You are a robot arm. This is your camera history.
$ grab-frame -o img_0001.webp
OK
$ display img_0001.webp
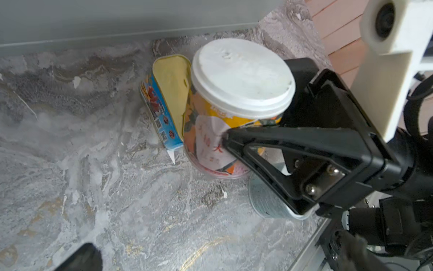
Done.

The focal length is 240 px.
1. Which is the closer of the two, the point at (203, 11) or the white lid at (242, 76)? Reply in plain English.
The white lid at (242, 76), by the look of it.
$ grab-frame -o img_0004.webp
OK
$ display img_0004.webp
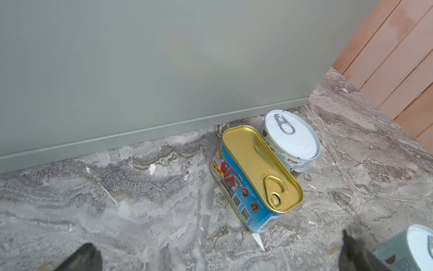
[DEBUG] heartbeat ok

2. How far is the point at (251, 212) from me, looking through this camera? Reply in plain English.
Maybe 0.256 m.
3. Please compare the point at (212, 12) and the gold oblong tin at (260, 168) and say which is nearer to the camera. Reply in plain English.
The point at (212, 12) is nearer.
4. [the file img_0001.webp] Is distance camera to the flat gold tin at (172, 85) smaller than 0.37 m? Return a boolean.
True
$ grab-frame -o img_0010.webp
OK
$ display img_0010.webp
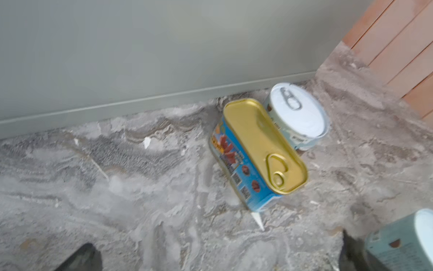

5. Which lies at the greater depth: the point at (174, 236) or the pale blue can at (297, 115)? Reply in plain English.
The pale blue can at (297, 115), it's more distant.
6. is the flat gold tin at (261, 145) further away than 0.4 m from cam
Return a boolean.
False
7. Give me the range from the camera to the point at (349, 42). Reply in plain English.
That's 0.712 m.
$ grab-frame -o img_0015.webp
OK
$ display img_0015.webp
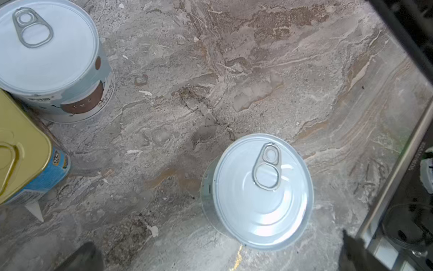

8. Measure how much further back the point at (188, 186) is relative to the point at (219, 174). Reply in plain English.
I'd say 0.054 m.
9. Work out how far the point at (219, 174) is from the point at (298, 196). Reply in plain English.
Roughly 0.061 m in a straight line.
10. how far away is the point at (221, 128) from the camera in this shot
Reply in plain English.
The camera is 0.247 m from the point at (221, 128).
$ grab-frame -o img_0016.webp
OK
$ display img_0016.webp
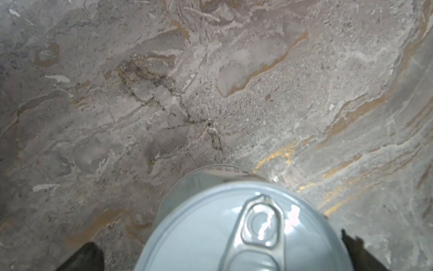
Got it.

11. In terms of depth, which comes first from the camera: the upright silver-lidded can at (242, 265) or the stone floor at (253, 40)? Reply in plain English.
That would be the upright silver-lidded can.
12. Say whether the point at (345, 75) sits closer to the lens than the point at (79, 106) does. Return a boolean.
False
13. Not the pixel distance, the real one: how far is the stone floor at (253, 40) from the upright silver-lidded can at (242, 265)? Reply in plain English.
Straight line: 0.117 m.
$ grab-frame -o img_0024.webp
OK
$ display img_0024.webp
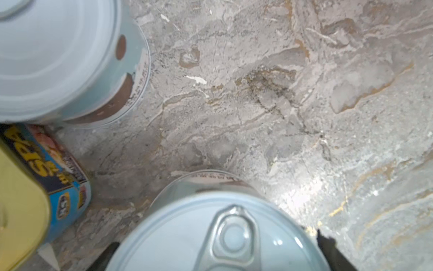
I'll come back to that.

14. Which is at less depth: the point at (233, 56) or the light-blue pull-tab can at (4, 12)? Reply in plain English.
It looks like the light-blue pull-tab can at (4, 12) is nearer.
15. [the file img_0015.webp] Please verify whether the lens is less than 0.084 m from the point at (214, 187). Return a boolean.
False
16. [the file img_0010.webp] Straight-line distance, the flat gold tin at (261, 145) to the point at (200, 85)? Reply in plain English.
Roughly 0.102 m in a straight line.
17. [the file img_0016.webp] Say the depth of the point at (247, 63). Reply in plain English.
I'd say 0.148 m.
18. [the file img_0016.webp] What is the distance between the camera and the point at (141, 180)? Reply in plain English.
0.139 m or so.
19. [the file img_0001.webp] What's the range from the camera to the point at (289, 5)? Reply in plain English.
Close to 0.588 m.
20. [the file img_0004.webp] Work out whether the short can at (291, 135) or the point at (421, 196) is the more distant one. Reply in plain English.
It's the point at (421, 196).
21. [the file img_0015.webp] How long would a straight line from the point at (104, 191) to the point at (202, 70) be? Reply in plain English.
Estimated: 0.142 m.
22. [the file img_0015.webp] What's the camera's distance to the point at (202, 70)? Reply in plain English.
Approximately 0.257 m.
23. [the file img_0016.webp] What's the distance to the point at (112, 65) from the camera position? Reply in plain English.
That's 0.138 m.
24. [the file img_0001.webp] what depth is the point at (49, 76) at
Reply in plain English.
0.248 m, roughly.
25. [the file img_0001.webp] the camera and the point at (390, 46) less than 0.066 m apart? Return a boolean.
False
